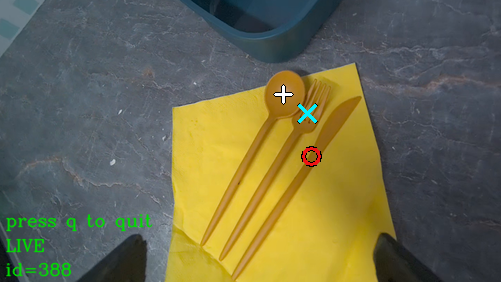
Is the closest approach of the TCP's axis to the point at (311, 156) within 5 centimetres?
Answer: no
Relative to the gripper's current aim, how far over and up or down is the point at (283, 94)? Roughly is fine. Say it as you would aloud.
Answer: three centimetres to the right, zero centimetres up
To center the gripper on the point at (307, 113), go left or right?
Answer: right
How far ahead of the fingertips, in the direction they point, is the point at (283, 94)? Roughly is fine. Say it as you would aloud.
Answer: fifteen centimetres
